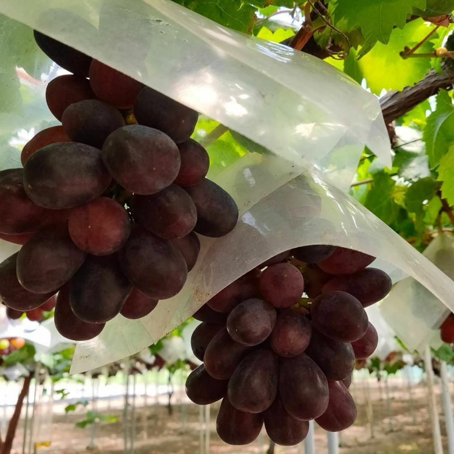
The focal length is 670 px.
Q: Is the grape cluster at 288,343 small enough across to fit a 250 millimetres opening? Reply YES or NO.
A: YES
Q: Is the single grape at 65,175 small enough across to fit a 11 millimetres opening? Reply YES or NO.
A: NO
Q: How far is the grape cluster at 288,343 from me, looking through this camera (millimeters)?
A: The grape cluster at 288,343 has a depth from the camera of 298 millimetres.
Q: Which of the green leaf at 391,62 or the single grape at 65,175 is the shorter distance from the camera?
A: When the green leaf at 391,62 and the single grape at 65,175 are compared by distance to the camera, the closer is the single grape.
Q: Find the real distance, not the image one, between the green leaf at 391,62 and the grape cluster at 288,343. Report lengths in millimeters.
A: In the real scene, the green leaf at 391,62 and the grape cluster at 288,343 are separated by 269 millimetres, point to point.
